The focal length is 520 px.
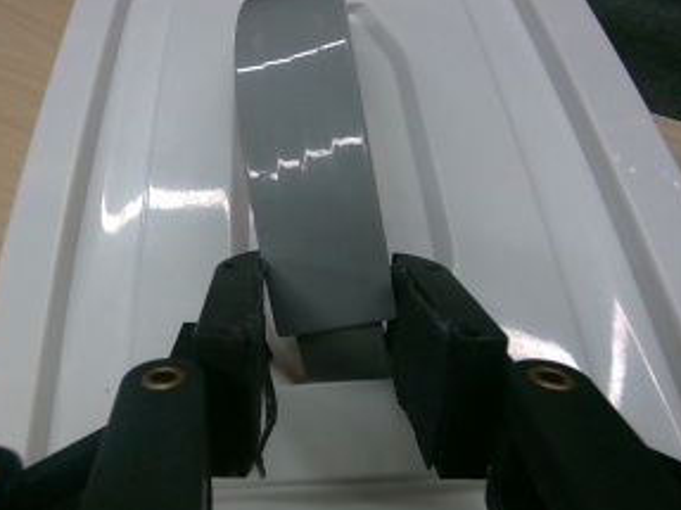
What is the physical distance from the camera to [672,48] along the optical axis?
1.322 m

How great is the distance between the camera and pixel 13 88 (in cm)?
33.5

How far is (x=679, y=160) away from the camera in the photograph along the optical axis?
31.2cm

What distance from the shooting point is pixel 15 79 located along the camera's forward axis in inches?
13.37

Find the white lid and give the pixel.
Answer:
[542,200]

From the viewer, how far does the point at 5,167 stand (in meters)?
0.300

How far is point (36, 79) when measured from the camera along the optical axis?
340mm

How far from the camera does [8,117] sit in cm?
32.1
